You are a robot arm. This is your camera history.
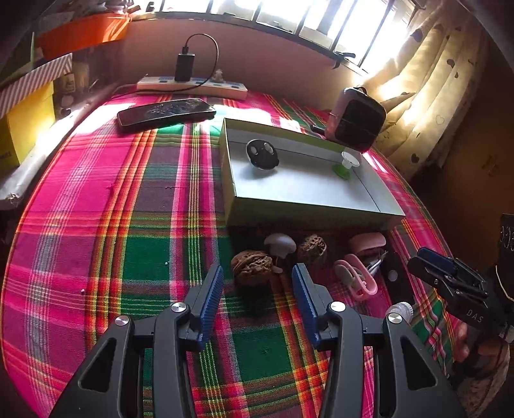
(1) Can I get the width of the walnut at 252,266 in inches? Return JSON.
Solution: {"result_in": 1.1}
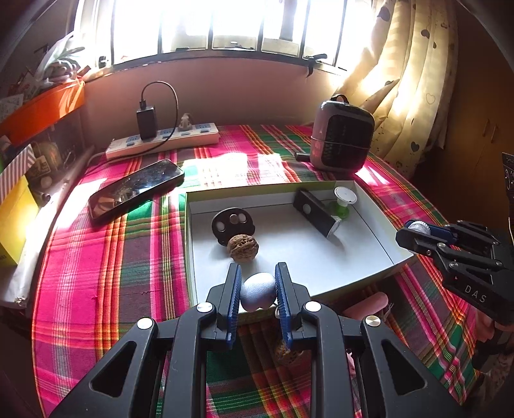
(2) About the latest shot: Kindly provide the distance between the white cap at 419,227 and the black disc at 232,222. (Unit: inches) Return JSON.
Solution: {"result_in": 7.5}
